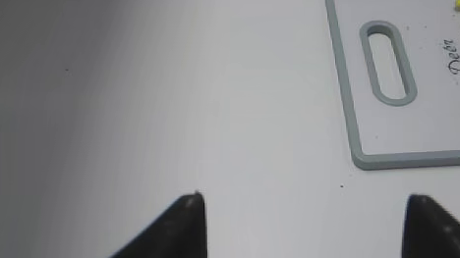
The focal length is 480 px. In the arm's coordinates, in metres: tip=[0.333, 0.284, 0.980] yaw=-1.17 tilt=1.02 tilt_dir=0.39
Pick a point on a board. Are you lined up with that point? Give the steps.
Board: pixel (351, 91)
Spot straight below the gripper: below the picture
Offset right in the picture ≈ 0.051 m
Offset up in the picture ≈ 0.229 m
Picture right, in the arm's axes = (cos(yaw), sin(yaw)) = (cos(-1.17), sin(-1.17)) = (0.390, -0.921)
Picture up, in the arm's axes = (-sin(yaw), cos(yaw)) = (0.921, 0.390)
Move = offset right · picture right + offset up · picture up = 0.051 · (0.390, -0.921) + 0.229 · (0.921, 0.390) = (0.231, 0.042) m
Target = tip + move = (0.333, 0.284) + (0.231, 0.042) = (0.564, 0.326) m
Distance to move = √(0.231² + 0.042²) = 0.235 m
Lined up (within 0.02 m)? 0.235 ≥ 0.02, so no
